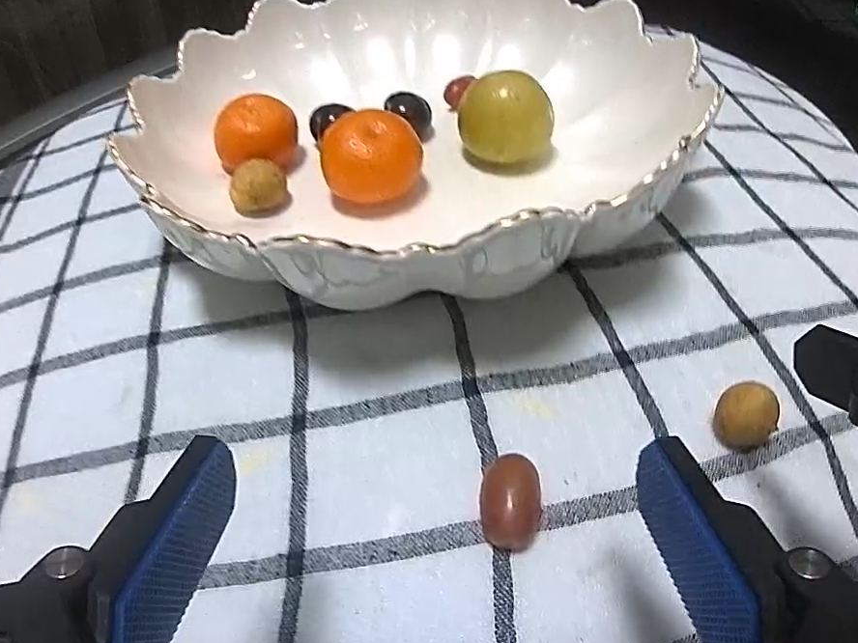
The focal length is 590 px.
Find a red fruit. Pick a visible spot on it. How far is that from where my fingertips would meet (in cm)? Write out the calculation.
Where the fingertips would meet: at (433, 439), depth ≈ 13.1 cm
Red fruit: at (510, 499), depth ≈ 16.1 cm
Forward = object depth - fingertip depth = 16.1 - 13.1 = 3.0 cm
Right of the fingertips ≈ 2.2 cm
Down from the fingertips ≈ 2.7 cm
Straight-line distance = √(forward² + right² + down²) = √(3.0² + 2.2² + 2.7²) = 4.6 cm
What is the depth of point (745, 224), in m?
0.264
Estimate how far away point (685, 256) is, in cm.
25.2
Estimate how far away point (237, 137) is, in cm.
28.0
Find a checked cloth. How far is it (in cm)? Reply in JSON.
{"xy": [346, 594], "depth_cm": 15.5}
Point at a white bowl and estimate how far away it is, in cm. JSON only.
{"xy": [636, 53], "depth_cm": 30.0}
